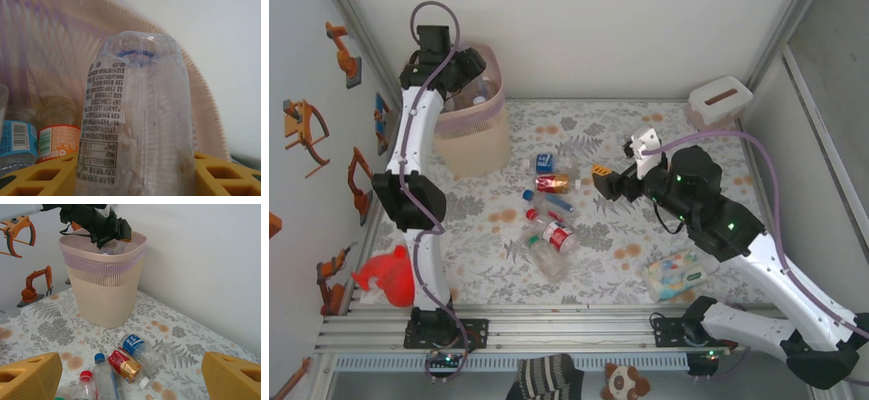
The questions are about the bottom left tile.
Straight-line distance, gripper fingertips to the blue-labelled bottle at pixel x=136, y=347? 40.5 cm
